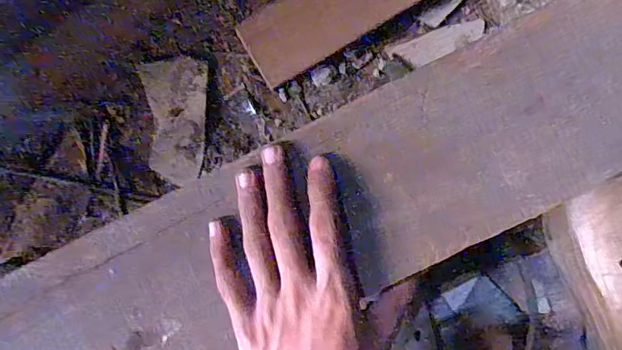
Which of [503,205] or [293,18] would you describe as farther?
[293,18]

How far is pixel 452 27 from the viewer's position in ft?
1.348

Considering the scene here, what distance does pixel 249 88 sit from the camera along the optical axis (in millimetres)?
405

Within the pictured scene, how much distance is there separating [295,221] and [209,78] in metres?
0.182

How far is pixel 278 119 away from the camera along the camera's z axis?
0.409 m

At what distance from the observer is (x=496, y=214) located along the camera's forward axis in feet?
0.963

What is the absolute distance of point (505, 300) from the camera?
1.450 feet

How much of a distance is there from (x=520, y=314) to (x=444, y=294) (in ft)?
0.260

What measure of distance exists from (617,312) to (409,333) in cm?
17.0

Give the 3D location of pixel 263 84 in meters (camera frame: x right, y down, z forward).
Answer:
(-0.041, -0.077, 0.403)

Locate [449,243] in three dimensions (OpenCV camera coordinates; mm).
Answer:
(86, 43, 295)

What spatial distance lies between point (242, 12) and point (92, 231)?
22.5cm

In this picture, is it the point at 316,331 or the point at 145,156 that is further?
the point at 145,156

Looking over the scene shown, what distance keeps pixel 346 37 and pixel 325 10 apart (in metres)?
0.030

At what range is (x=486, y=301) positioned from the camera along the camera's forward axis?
17.28 inches

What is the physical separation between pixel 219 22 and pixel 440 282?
0.978 feet

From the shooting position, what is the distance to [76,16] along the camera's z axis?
380mm

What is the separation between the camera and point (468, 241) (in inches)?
11.62

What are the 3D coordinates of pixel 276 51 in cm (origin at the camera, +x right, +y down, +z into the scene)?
(-2.8, -10.3, 39.7)

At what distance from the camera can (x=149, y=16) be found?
0.389m

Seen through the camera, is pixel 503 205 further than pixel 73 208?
No
